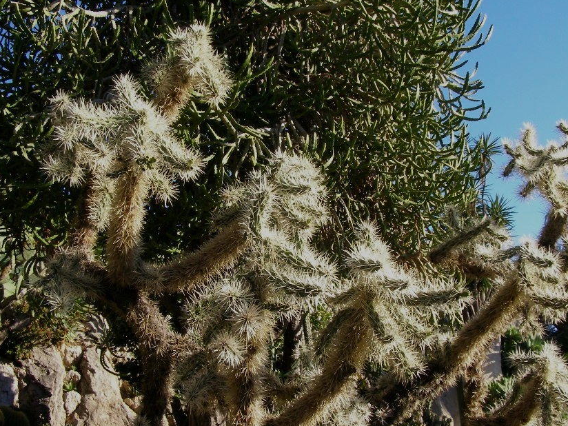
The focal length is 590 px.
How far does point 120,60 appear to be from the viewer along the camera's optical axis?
14.7 feet

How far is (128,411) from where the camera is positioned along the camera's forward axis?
32.0ft

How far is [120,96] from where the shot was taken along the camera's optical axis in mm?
3161

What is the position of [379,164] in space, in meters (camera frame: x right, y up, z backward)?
(0.76, 0.39, -4.69)

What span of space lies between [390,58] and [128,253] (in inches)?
96.8

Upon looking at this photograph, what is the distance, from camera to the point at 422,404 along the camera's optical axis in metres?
3.96

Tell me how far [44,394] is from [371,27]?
7491 mm

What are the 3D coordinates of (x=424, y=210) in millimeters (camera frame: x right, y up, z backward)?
(1182, 20, -4892)

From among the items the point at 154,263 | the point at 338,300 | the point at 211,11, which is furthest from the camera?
the point at 154,263

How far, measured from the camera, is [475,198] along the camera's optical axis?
535 cm

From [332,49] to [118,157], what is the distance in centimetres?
209

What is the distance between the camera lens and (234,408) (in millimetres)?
3332

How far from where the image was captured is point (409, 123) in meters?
4.52

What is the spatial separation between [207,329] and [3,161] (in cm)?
205

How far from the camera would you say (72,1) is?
17.4ft

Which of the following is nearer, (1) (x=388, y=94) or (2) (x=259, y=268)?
(2) (x=259, y=268)

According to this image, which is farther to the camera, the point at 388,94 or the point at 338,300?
the point at 388,94

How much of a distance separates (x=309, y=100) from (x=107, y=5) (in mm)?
2029

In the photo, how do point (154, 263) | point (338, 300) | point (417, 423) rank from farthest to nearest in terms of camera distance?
point (417, 423), point (154, 263), point (338, 300)

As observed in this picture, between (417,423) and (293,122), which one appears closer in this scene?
(293,122)

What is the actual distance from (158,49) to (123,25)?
0.56m

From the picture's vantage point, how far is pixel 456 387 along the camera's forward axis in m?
8.93

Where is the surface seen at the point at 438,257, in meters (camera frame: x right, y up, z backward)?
(1.13, -0.32, -4.24)
